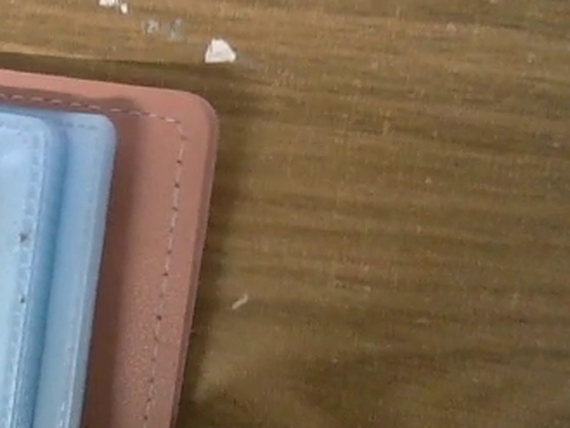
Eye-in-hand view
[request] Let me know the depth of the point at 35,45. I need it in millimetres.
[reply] 96 millimetres
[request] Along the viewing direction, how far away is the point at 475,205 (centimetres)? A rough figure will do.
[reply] 9 centimetres
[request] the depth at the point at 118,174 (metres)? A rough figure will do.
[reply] 0.09 metres
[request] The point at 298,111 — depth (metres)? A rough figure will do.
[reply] 0.09 metres
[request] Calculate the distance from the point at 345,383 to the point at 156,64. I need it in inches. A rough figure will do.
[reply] 2 inches
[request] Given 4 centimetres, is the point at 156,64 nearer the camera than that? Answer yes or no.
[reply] No
